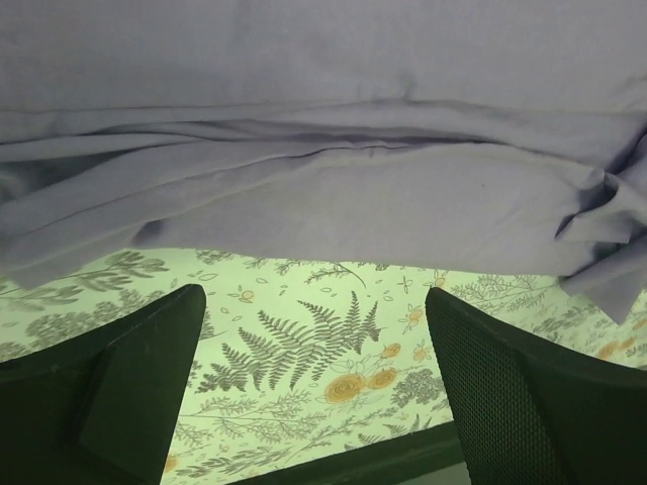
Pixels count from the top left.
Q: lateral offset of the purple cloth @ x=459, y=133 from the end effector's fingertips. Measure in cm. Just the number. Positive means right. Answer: 9.4
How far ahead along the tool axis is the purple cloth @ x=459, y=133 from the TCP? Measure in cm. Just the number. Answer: 13.9
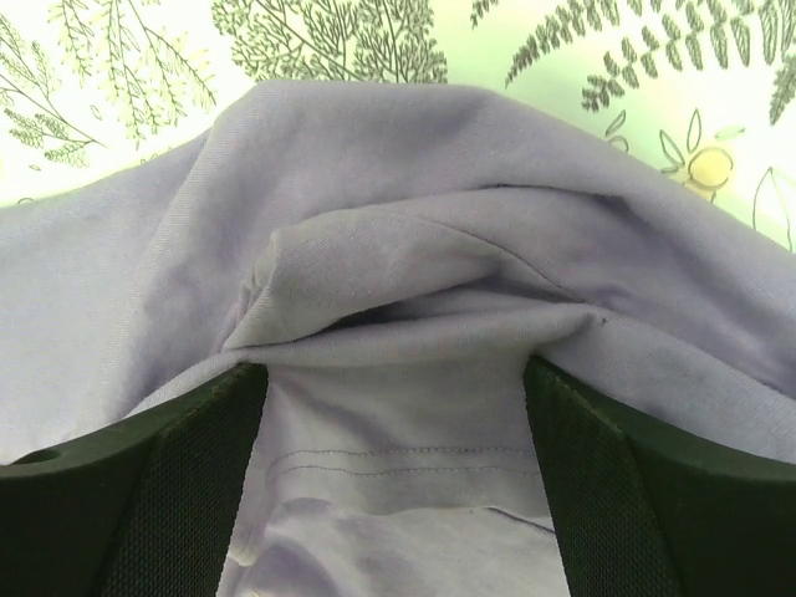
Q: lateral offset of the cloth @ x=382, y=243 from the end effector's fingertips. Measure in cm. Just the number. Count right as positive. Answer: -0.3
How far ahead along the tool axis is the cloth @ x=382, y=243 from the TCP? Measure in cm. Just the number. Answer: 1.3
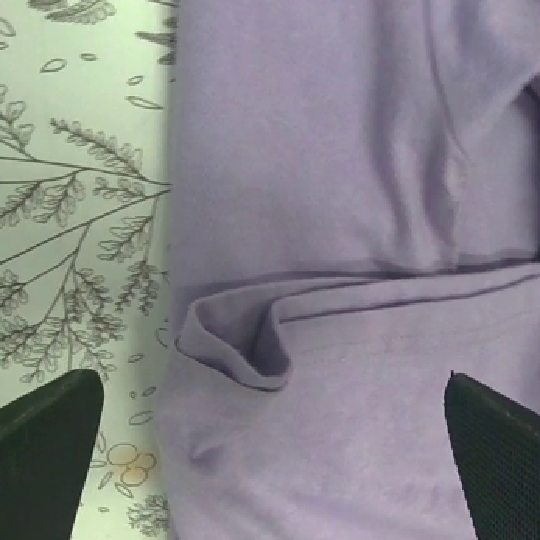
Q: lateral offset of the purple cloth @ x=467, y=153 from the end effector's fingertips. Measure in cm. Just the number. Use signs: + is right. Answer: 5.8
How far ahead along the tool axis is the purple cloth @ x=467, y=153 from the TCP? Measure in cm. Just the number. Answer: 7.1
